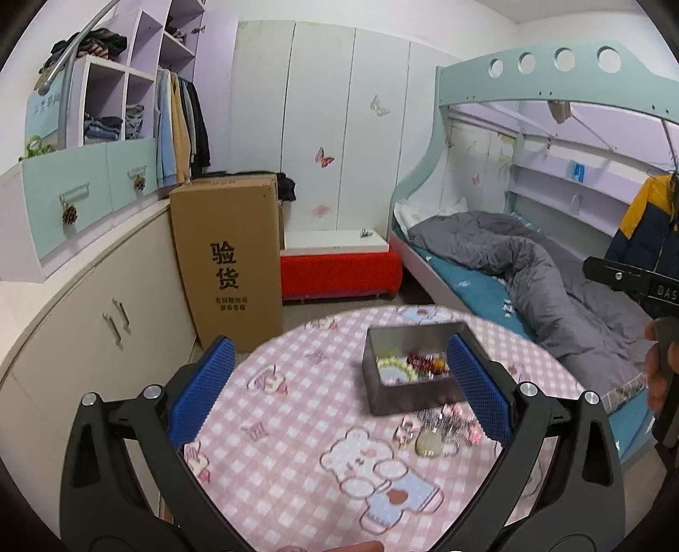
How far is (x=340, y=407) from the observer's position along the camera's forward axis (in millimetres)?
277

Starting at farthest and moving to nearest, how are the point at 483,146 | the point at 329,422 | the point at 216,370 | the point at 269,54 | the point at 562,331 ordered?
the point at 483,146 → the point at 269,54 → the point at 562,331 → the point at 329,422 → the point at 216,370

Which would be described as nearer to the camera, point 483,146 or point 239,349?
point 239,349

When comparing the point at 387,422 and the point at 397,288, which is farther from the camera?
the point at 397,288

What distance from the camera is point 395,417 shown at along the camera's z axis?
0.27 meters

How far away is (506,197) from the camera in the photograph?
1.96m

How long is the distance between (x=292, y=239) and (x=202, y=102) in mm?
1040

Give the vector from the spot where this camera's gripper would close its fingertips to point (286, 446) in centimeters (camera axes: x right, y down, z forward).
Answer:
(-5.8, 16.0, 9.3)

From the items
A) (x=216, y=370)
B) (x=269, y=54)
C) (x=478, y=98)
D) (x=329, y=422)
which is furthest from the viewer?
(x=269, y=54)

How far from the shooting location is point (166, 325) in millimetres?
841

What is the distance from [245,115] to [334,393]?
1605 millimetres

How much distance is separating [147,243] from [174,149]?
481 millimetres

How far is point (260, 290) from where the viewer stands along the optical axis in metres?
1.11

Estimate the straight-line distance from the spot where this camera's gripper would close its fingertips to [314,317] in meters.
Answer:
1.43

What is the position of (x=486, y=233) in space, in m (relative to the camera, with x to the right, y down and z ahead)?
(0.864, -0.171, 1.391)

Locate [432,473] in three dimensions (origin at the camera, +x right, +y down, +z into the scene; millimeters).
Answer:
(94, 219, 194)

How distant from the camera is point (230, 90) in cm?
121.0

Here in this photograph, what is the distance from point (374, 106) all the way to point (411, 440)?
1746mm

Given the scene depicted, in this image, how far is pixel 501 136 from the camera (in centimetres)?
170.5

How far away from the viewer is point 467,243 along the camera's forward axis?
133.5cm

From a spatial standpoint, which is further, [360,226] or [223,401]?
[360,226]

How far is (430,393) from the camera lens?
25.5 centimetres

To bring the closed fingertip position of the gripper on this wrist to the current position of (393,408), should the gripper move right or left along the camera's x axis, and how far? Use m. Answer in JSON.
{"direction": "right", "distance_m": 0.058}

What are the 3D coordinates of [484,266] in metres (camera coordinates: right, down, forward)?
(0.737, 0.023, 1.210)

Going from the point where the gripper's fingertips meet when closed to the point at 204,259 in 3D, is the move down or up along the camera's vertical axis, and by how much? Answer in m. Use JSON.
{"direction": "up", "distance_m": 0.045}

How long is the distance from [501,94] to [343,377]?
1.41m

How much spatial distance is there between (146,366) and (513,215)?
8.787 ft
